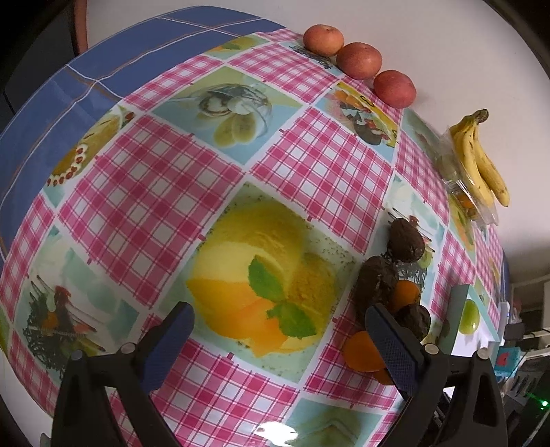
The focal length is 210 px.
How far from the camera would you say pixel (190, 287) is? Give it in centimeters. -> Estimated at 12.8 centimeters.
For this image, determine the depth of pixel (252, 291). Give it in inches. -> I'd say 5.5 inches.
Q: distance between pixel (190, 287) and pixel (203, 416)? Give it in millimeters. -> The distance is about 97 millimeters.
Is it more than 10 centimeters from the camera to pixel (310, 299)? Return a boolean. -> true
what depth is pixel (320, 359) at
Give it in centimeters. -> That's 14.3 centimeters.
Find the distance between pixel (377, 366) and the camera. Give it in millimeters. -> 121 millimeters, roughly.
